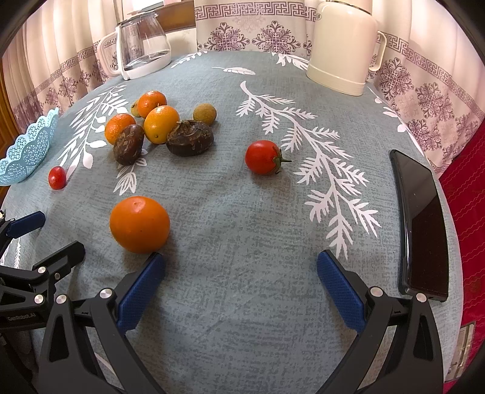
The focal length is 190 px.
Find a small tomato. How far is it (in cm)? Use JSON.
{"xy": [263, 158], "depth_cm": 13.3}
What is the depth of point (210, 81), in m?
0.264
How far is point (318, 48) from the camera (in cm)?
23.8
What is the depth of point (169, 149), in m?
0.156
